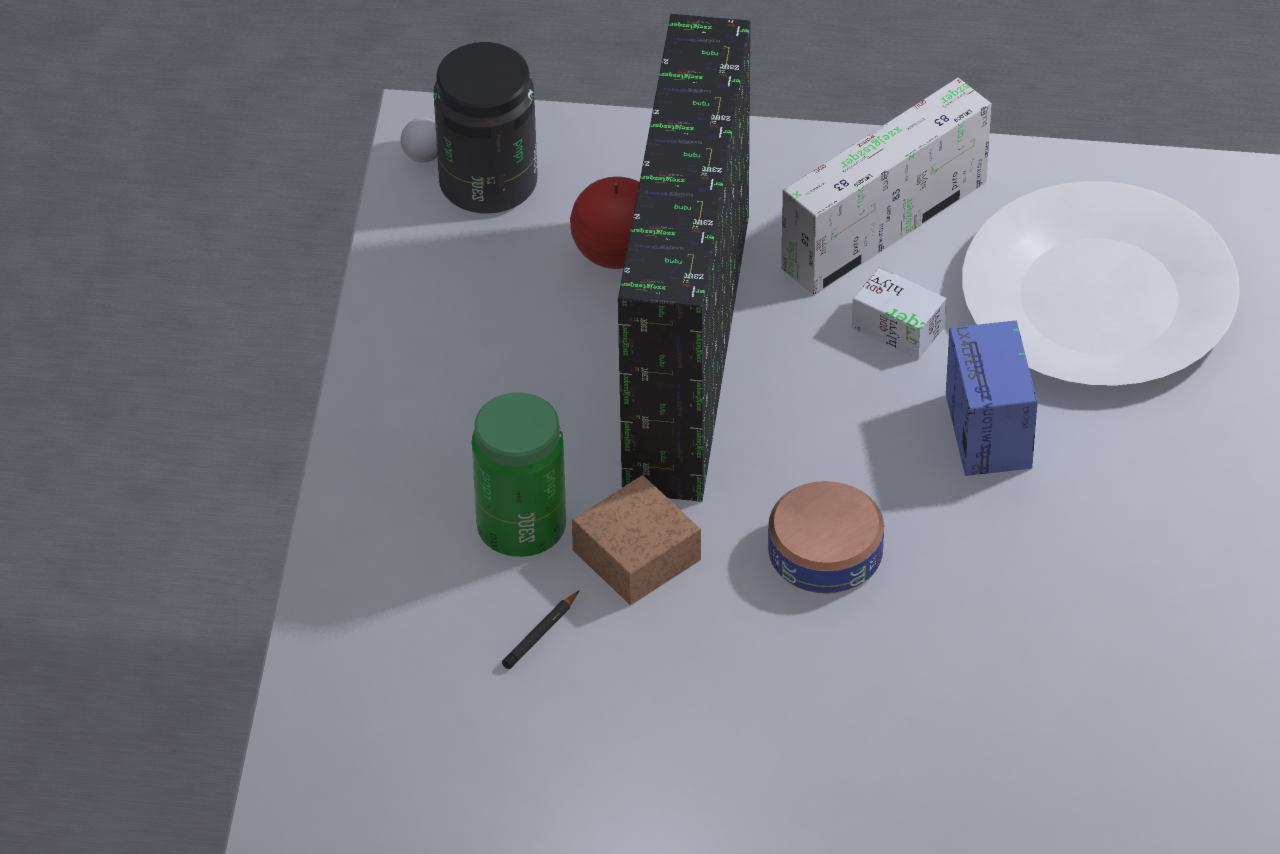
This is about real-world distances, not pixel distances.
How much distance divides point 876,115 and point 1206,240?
3.454ft

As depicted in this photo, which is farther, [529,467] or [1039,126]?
[1039,126]

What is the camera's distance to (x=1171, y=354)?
3.633m

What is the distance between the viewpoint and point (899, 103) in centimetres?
473.4

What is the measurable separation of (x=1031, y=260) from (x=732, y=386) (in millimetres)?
265

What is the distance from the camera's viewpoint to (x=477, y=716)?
343.2cm

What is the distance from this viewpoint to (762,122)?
150.31 inches

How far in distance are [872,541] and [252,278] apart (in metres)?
1.248

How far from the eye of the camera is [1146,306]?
367.9cm

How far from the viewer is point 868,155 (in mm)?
3668

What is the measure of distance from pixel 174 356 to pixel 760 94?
0.657 m

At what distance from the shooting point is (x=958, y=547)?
3530 mm

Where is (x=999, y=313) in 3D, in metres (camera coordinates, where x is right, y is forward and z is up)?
(0.276, 3.664, 0.087)

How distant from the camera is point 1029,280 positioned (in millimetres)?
3698

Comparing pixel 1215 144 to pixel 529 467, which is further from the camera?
pixel 1215 144

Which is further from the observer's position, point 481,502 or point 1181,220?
point 1181,220

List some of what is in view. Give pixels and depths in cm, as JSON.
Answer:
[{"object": "jar", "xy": [519, 474], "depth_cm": 345.0}]

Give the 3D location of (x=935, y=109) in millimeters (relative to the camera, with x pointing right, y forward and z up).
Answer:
(229, 3699, 246)
